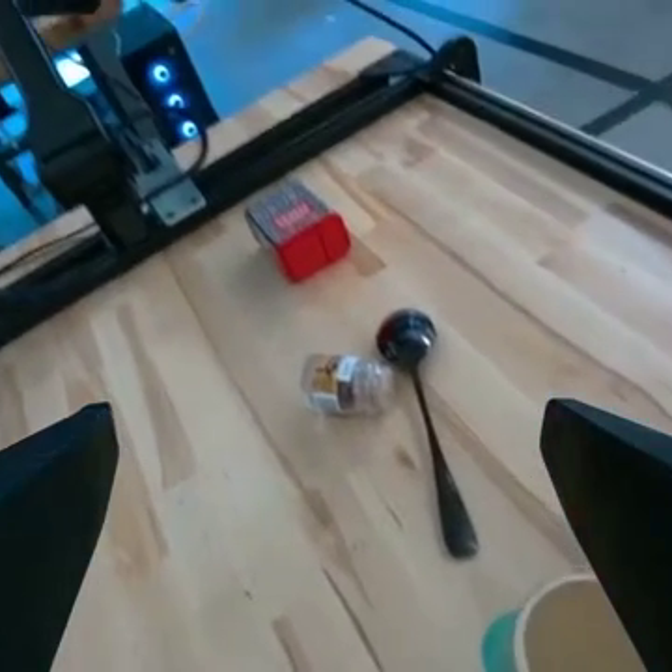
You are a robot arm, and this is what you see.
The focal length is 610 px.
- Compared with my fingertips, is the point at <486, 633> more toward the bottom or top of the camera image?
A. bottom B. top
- A
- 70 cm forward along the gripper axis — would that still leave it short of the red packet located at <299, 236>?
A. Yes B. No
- B
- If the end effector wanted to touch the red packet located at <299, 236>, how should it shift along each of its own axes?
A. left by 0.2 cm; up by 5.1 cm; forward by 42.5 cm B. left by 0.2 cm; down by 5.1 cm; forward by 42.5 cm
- B
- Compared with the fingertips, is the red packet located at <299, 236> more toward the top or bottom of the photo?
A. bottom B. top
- B
